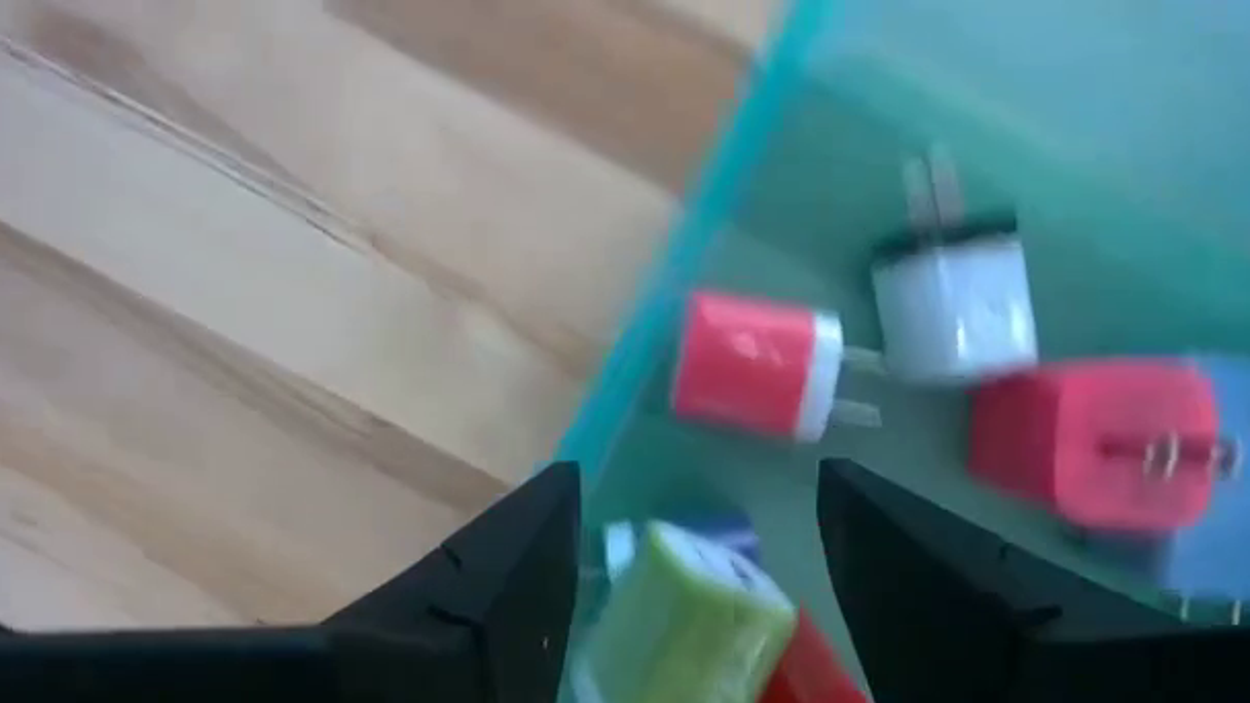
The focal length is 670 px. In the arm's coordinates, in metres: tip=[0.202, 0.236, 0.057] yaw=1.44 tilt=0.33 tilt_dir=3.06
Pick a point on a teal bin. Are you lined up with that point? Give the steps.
Teal bin: pixel (1103, 105)
Going straight down, the gripper lands at: (696, 435)
Gap right in the picture ~ 0.110 m
Gap up in the picture ~ 0.087 m
Picture right, in the arm's axes = (cos(yaw), sin(yaw)) = (cos(1.44), sin(1.44)) = (0.130, 0.991)
Picture up, in the arm's axes = (-sin(yaw), cos(yaw)) = (-0.991, 0.130)
Move = gap right * picture right + gap up * picture up = 0.110 * (0.130, 0.991) + 0.087 * (-0.991, 0.130) = (-0.072, 0.120) m
New position = tip + move = (0.202, 0.236) + (-0.072, 0.120) = (0.130, 0.356) m
Length of the move = sqrt((-0.072)**2 + 0.120**2) = 0.140 m
Lined up (within 0.02 m)? 0.140 >= 0.02, so no
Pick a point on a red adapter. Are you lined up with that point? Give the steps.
Red adapter: pixel (1094, 432)
Going straight down, the gripper lands at: (696, 435)
Gap right in the picture ~ 0.081 m
Gap up in the picture ~ 0.005 m
Picture right, in the arm's axes = (cos(yaw), sin(yaw)) = (cos(1.44), sin(1.44)) = (0.130, 0.991)
Picture up, in the arm's axes = (-sin(yaw), cos(yaw)) = (-0.991, 0.130)
Move = gap right * picture right + gap up * picture up = 0.081 * (0.130, 0.991) + 0.005 * (-0.991, 0.130) = (0.006, 0.081) m
New position = tip + move = (0.202, 0.236) + (0.006, 0.081) = (0.208, 0.317) m
Length of the move = sqrt(0.006**2 + 0.081**2) = 0.081 m
Lined up (within 0.02 m)? 0.081 >= 0.02, so no
